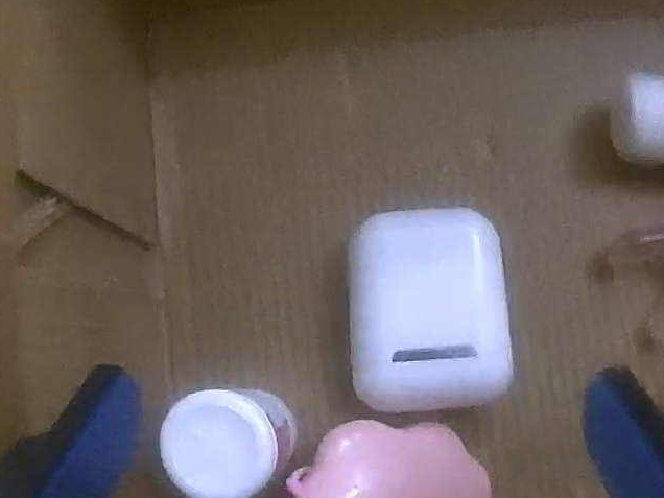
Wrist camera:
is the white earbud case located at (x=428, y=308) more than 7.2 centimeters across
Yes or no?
No

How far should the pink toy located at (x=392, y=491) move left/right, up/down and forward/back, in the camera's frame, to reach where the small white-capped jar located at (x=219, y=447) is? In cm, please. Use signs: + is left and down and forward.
3.9, -1.9, -1.8

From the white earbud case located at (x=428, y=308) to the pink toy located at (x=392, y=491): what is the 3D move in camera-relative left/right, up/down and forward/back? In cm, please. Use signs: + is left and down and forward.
1.0, 4.5, -1.5

